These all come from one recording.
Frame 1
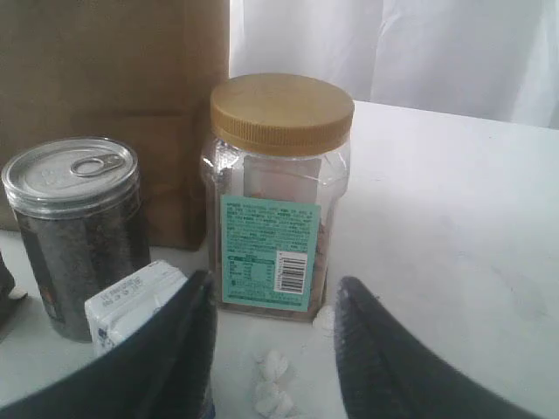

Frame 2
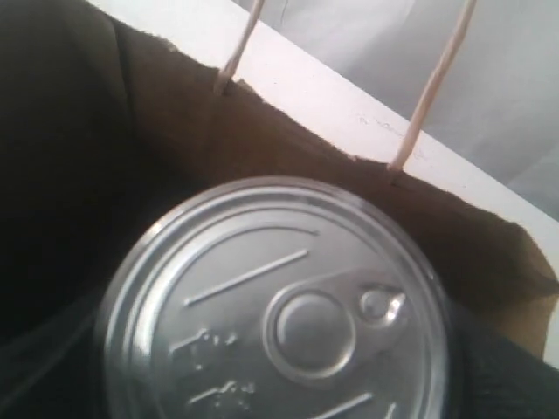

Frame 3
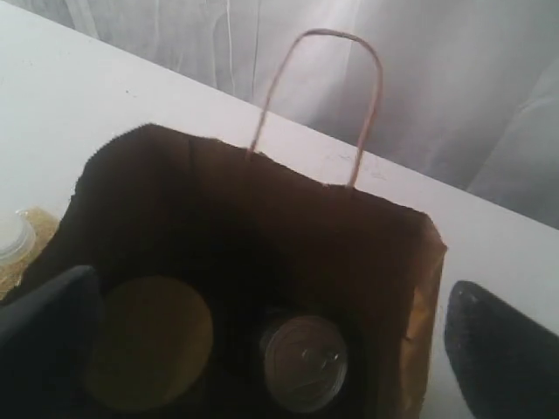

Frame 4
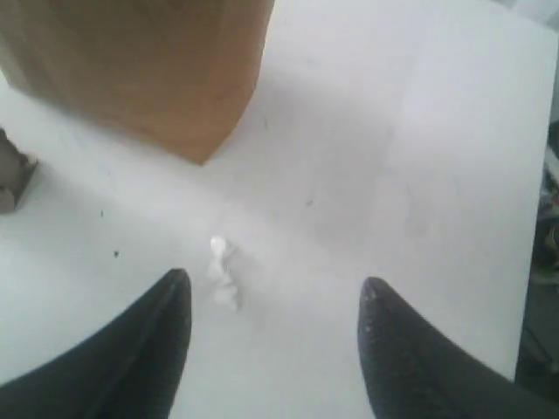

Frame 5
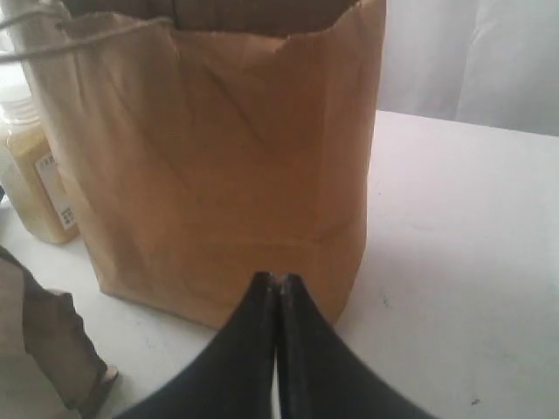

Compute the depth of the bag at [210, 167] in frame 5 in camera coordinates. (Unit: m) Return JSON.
{"estimate_m": 0.237}
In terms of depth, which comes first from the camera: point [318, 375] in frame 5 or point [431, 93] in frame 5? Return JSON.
{"estimate": "point [318, 375] in frame 5"}
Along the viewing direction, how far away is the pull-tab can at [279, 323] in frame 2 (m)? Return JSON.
{"estimate_m": 0.085}
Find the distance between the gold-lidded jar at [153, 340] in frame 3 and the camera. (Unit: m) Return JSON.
{"estimate_m": 0.282}
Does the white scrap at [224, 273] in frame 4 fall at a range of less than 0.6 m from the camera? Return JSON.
{"estimate": true}
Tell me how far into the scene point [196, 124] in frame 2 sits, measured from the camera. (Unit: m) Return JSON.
{"estimate_m": 0.180}
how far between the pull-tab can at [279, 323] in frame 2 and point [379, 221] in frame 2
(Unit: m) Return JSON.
{"estimate_m": 0.031}
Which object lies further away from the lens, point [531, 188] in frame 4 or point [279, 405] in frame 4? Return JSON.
{"estimate": "point [531, 188] in frame 4"}
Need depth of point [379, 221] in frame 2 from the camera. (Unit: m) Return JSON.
{"estimate_m": 0.096}
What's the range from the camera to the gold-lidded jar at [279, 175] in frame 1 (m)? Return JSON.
{"estimate_m": 0.257}
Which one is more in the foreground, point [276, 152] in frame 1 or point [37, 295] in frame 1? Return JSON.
{"estimate": "point [276, 152] in frame 1"}
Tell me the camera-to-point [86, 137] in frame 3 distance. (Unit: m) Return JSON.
{"estimate_m": 0.606}
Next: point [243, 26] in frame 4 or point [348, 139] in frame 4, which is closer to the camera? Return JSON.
{"estimate": "point [243, 26] in frame 4"}
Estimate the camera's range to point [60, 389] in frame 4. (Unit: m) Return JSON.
{"estimate_m": 0.063}
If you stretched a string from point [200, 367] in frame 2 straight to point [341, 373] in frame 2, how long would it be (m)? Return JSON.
{"estimate_m": 0.025}
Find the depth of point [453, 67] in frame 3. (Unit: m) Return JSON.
{"estimate_m": 0.532}
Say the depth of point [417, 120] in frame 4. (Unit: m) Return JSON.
{"estimate_m": 0.522}
